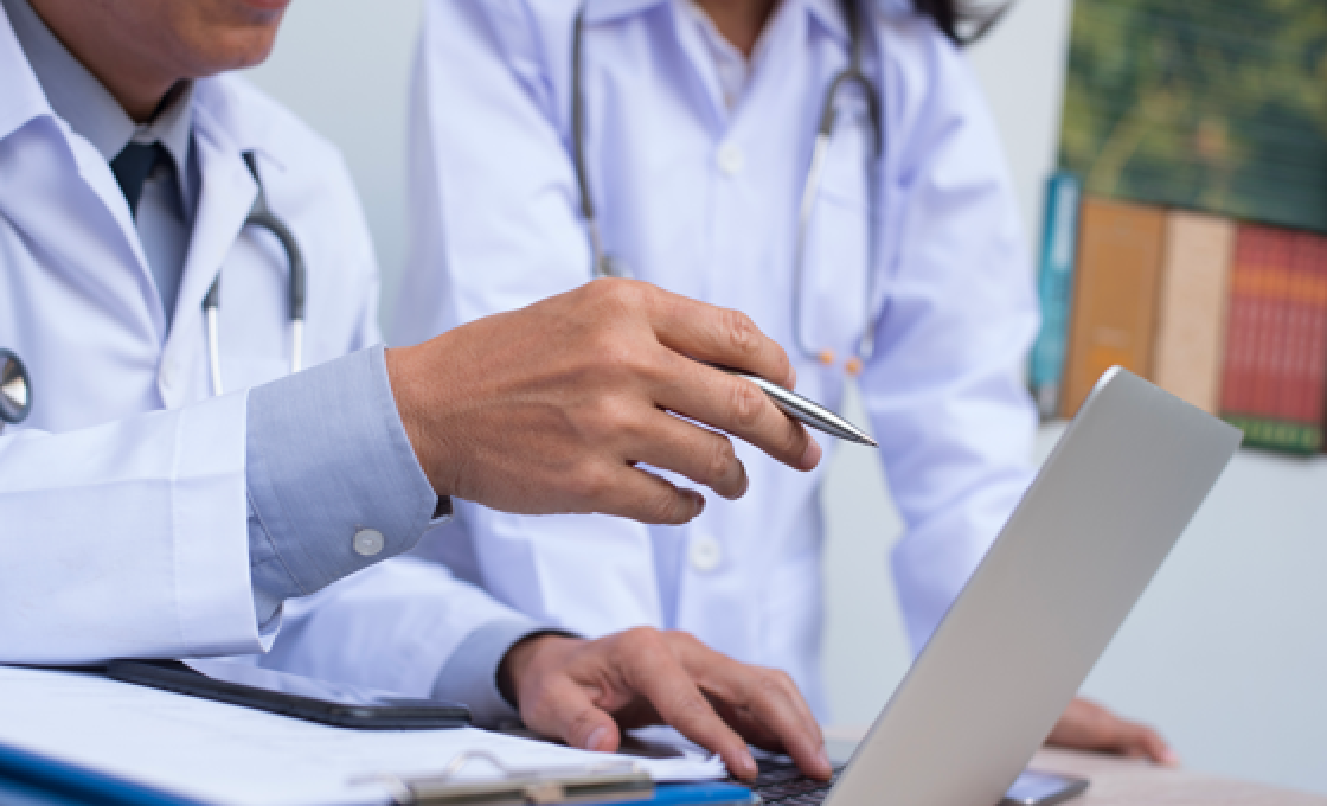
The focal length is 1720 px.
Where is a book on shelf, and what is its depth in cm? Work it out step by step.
Pixel: (1055, 290)
Opposite edges: (1043, 418), (1065, 171)
Size in pixels = √((1065 − 1043)² + (418 − 171)²) = 248 px
Physical size ≈ 24.1 cm
Depth = focal length × physical size ÷ size in pixels = 1720 × 24.1 ÷ 248 = 167.1 cm
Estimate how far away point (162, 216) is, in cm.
89.8
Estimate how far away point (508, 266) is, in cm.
101.4
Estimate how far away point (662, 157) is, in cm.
110.9
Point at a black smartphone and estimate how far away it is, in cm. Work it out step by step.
Pixel: (292, 695)
Opposite edges: (107, 667), (468, 724)
Size in pixels = √((468 − 107)² + (724 − 667)²) = 365 px
Physical size ≈ 13.0 cm
Depth = focal length × physical size ÷ size in pixels = 1720 × 13.0 ÷ 365 = 61.3 cm
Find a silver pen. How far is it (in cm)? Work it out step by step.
Pixel: (806, 411)
Opposite edges: (712, 363), (877, 446)
Size in pixels = √((877 − 712)² + (446 − 363)²) = 185 px
Physical size ≈ 6.7 cm
Depth = focal length × physical size ÷ size in pixels = 1720 × 6.7 ÷ 185 = 62.3 cm
